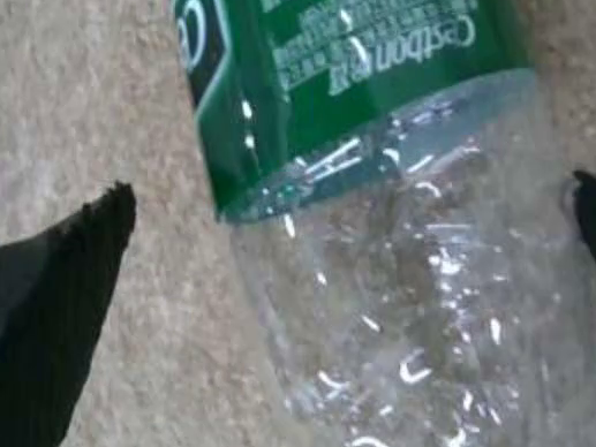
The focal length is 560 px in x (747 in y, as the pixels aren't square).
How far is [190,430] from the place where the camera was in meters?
0.204

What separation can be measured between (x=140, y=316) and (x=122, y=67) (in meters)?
0.070

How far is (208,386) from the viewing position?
19.8cm

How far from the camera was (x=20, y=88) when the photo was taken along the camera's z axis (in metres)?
0.244

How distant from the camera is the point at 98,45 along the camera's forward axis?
216 mm

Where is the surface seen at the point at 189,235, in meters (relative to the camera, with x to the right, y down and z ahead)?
(-0.038, 0.003, 0.198)

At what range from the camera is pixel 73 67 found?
0.225m

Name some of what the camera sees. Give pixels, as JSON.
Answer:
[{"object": "bottle", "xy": [383, 137]}]

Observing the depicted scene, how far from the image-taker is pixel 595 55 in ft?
0.417

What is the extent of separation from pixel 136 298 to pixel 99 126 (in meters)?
0.052

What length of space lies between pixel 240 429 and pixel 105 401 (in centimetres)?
6.7

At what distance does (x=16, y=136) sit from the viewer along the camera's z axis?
246 millimetres

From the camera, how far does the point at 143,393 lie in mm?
215

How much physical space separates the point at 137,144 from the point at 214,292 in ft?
0.171

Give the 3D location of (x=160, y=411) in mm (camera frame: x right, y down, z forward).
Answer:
(-51, 53, 211)
